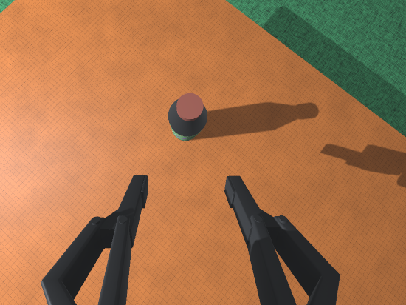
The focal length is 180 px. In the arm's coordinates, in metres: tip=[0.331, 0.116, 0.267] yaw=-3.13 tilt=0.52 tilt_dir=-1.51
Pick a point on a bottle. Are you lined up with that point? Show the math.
Bottle: pixel (188, 113)
Where the gripper would land: (182, 164)
Error right in the image ≈ 0.003 m
Error up in the image ≈ 0.069 m
Image right, in the arm's axes = (cos(yaw), sin(yaw)) = (cos(-3.13), sin(-3.13)) = (-1.000, -0.012)
Image up, in the arm's axes = (-sin(yaw), cos(yaw)) = (0.012, -1.000)
Move = error right × image right + error up × image up = 0.003 × (-1.000, -0.012) + 0.069 × (0.012, -1.000) = (-0.002, -0.069) m
Goal = tip + move = (0.331, 0.116) + (-0.002, -0.069) = (0.329, 0.047) m
Distance to move = √((-0.002)² + (-0.069)²) = 0.069 m
Lined up (within 0.02 m)? 0.069 ≥ 0.02, so no
